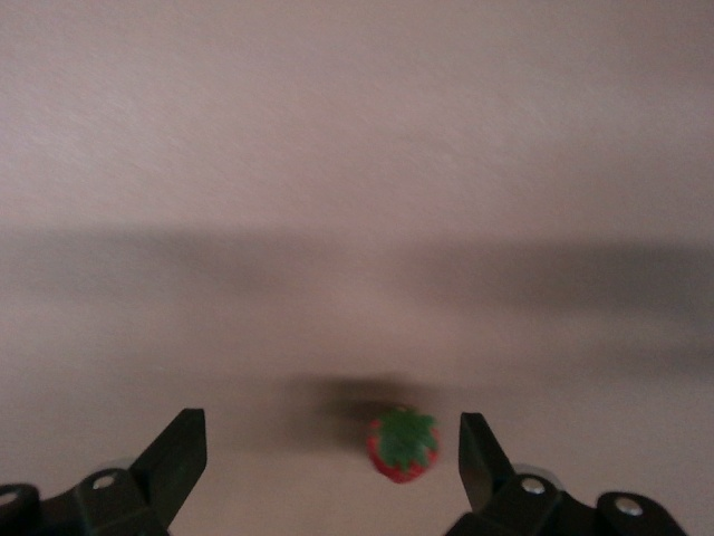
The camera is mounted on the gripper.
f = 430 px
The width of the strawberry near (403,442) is 0.030 meters.
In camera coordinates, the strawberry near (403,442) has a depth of 0.178 meters.
